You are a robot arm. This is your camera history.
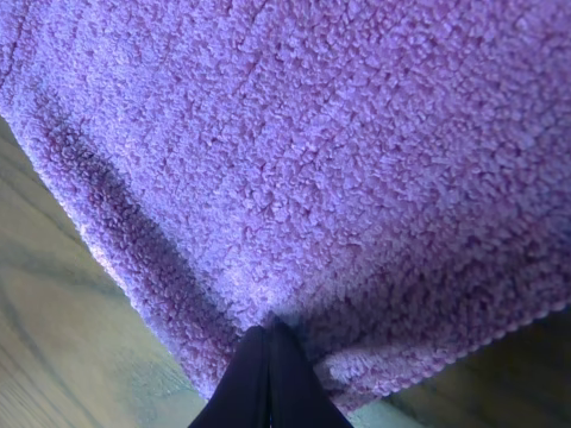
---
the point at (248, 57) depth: 3 inches
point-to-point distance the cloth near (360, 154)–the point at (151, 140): 2 inches
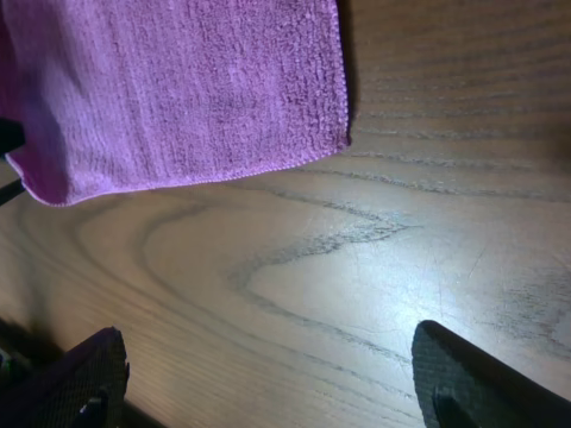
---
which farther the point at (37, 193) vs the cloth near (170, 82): The point at (37, 193)
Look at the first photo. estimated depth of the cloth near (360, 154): 3 inches
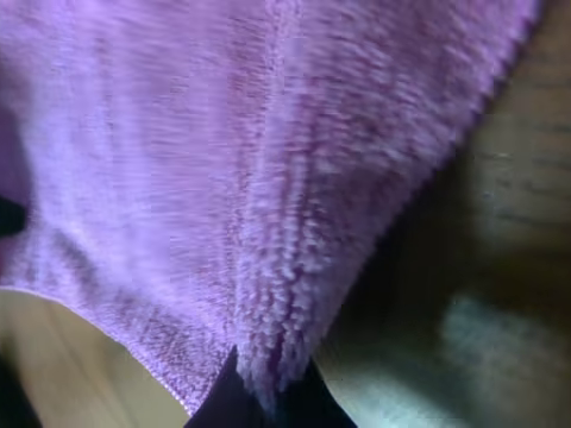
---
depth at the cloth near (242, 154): 4 inches
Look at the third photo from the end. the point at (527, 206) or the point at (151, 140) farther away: The point at (151, 140)
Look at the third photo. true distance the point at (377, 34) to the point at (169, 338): 5 inches
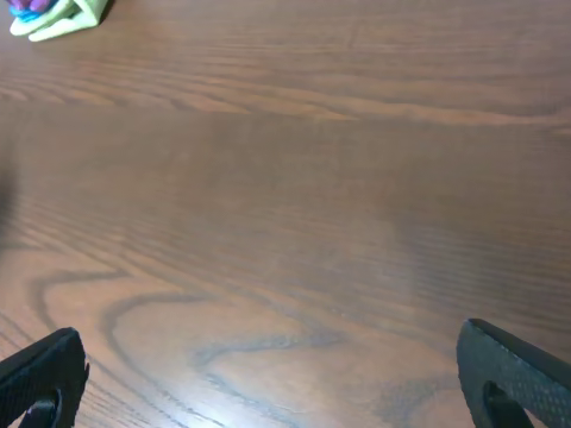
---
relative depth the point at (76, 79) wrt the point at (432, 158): 7 inches
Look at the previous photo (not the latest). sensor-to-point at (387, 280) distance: 3 inches
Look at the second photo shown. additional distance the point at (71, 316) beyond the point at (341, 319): 7 inches
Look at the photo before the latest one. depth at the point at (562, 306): 3 inches
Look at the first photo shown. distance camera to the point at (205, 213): 4 inches
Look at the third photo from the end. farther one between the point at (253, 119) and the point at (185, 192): The point at (185, 192)
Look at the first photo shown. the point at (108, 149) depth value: 4 inches
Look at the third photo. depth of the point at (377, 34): 3 inches
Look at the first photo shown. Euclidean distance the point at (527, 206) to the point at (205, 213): 3 inches
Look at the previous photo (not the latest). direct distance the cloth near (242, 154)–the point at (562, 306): 3 inches
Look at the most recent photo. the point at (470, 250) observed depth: 11 inches
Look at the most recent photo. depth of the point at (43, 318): 13 inches
